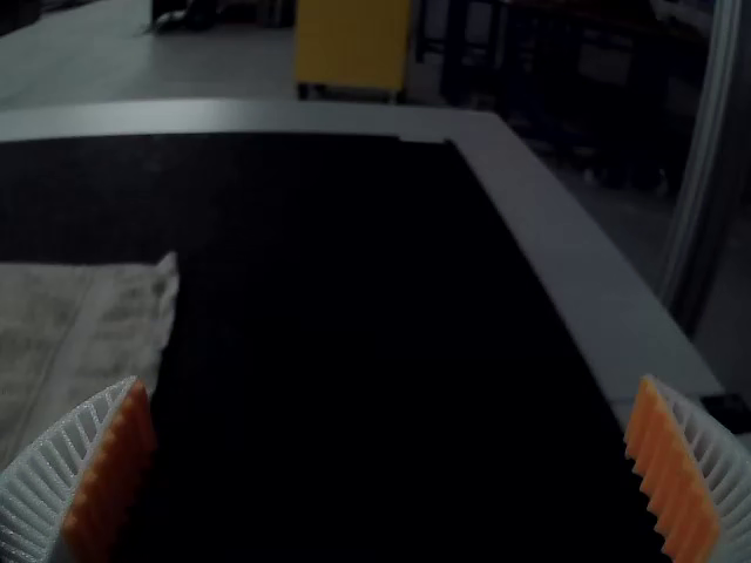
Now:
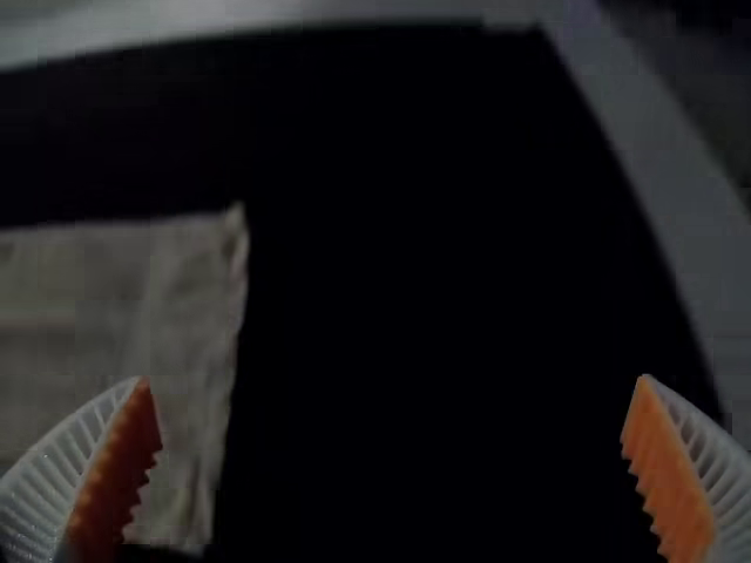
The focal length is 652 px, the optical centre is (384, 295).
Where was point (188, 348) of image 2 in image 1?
[117, 357]
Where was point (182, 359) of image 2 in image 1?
[111, 365]
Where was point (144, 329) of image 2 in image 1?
[78, 341]
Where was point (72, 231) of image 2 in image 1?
[17, 269]
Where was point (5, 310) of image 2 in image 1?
out of view
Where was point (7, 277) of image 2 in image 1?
out of view
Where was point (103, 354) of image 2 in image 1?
[38, 358]
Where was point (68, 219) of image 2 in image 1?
[14, 262]
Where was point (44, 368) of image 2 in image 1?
out of view
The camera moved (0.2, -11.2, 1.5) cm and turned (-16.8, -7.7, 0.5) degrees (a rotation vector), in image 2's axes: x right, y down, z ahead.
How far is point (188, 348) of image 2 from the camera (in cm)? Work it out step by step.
Same point in image 1: (117, 357)
Lens distortion: too large to triangulate
Estimated depth ≈ 40.1 cm
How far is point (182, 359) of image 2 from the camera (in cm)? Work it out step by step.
Same point in image 1: (111, 365)
Lens distortion: too large to triangulate
Estimated depth ≈ 39.5 cm
